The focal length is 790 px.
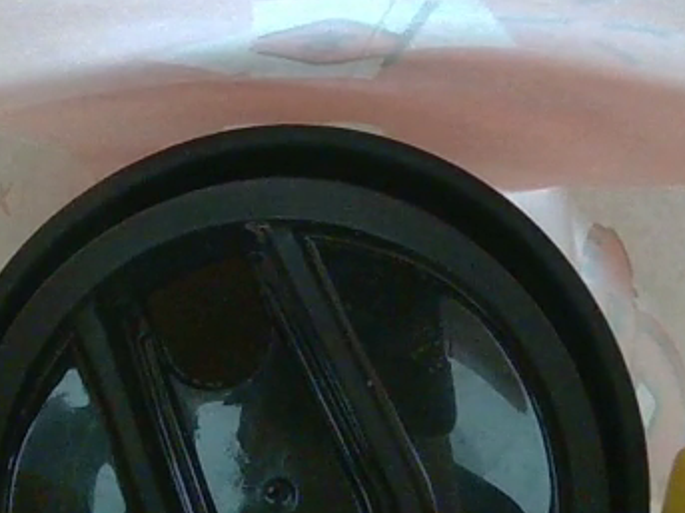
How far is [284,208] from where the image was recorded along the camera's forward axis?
99 mm

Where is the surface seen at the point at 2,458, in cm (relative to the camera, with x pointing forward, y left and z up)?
(9.2, 4.0, -2.4)

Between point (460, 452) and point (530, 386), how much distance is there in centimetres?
1.2

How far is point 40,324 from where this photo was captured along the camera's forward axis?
0.095 m

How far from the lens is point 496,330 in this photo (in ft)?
0.335

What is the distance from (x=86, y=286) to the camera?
0.096m

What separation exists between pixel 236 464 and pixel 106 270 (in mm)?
29

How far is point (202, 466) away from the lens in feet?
0.328

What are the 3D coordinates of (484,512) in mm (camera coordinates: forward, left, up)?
(102, -18, -32)

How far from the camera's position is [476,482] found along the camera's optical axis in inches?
3.99

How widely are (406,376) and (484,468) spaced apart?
0.015 meters

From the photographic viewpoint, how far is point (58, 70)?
0.665 feet

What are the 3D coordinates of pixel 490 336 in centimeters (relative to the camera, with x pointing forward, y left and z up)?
(10.2, -1.9, -1.0)

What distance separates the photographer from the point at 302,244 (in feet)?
0.332

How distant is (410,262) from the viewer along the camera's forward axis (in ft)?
0.333
